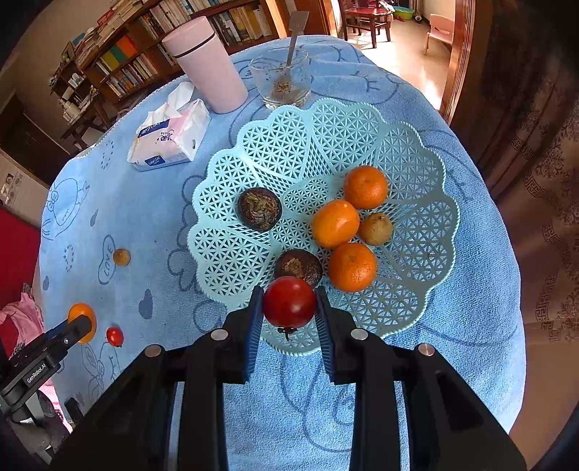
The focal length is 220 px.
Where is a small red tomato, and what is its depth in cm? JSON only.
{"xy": [115, 336], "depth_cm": 21.0}
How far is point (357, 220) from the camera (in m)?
0.168
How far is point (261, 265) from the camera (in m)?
0.199
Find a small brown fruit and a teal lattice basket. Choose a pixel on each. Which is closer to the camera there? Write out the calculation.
Small brown fruit: at (376, 228), depth: about 16.6 cm
Teal lattice basket: at (275, 145), depth: about 21.3 cm
Comparison: 16.6 < 21.3
Answer: small brown fruit
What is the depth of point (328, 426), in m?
0.143
